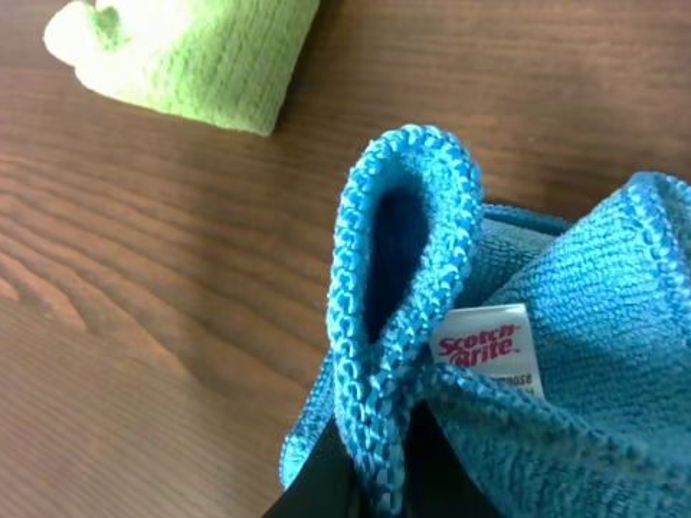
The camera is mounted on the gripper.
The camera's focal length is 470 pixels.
How far is pixel (495, 25) from where the picture was taken? [inches] Tell me briefly.
Roughly 7.3 inches from the viewpoint.
What's the z-distance of pixel (657, 331) from the camera? [inches] Tell me briefly.
4.6 inches from the camera.
Of pixel (516, 120) and the white label at (484, 346), is the latter farther from the camera? (Y/N)
N.
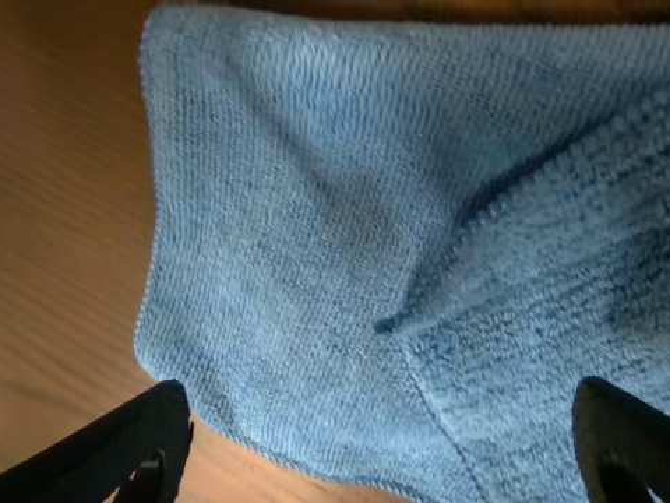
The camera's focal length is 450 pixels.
How far is the cloth at (391, 210) from where the picture was taken? [inches] Tell me briefly.
Roughly 5.1 inches from the viewpoint.
What's the z-distance of pixel (427, 46) from the camera? [inches] Tell me briefly.
4.3 inches from the camera.
Of pixel (197, 48) and pixel (518, 25), is the latter farther from the camera? (Y/N)
N.
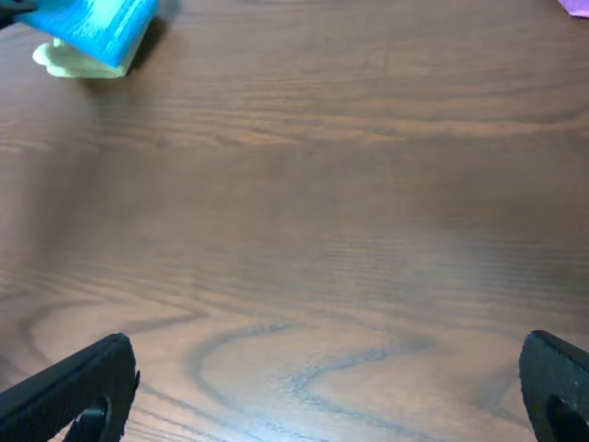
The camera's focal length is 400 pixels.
How far is pixel (576, 80) from where the picture was taken? [inches] Tell me briefly.
Roughly 13.0 inches from the viewpoint.
What's the z-distance of pixel (519, 120) from the camera? [inches] Tell me briefly.
13.1 inches from the camera.
Of pixel (581, 375) and pixel (490, 167), is the latter farther from the camera? (Y/N)
Y.
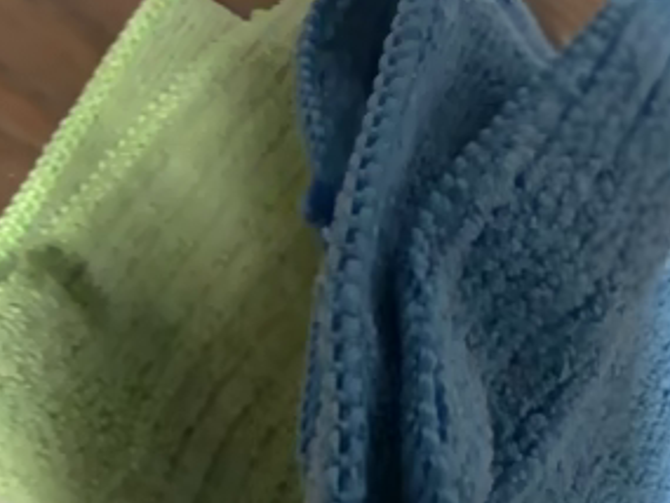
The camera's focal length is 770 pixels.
How far is pixel (231, 264) from where the picture was taken? [inches] Tell me briefly.
Roughly 6.7 inches from the viewpoint.
What's the z-distance of the blue cloth at (553, 264) from the camera? [inches] Tell me briefly.
5.0 inches from the camera.
Of pixel (544, 269) and the green cloth at (118, 370), is the latter farther from the camera? (Y/N)
Y.
